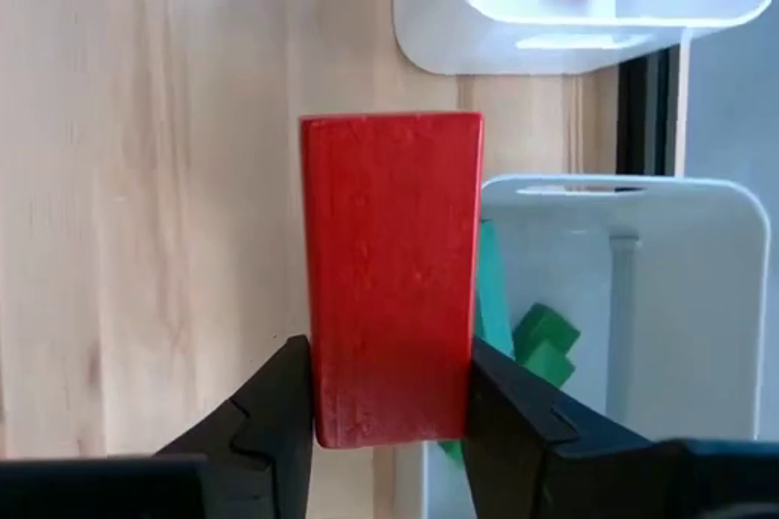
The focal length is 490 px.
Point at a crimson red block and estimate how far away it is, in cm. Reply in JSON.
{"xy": [393, 272], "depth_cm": 8.1}
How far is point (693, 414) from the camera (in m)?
0.245
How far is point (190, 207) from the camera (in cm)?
23.7
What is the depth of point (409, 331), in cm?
8.4
